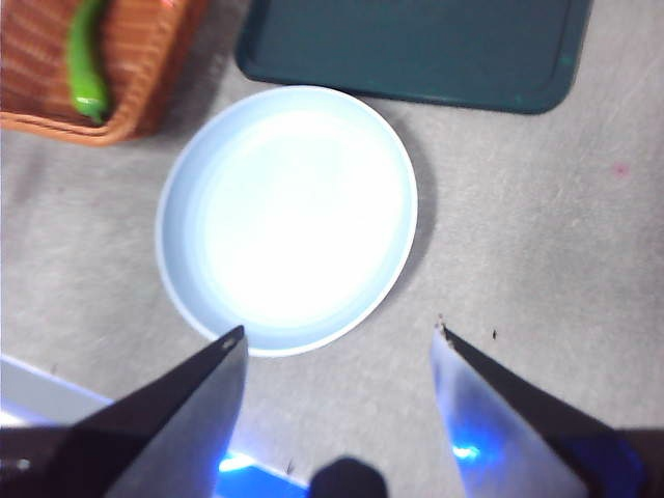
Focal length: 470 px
Suppose the planner mirrors the frame horizontally. Which side, right or left, holds the pepper at [88, 88]?
Right
Which side should I shove the pepper at [88, 88] from, left or right, so it slides out of the frame across the closer side edge?
Right
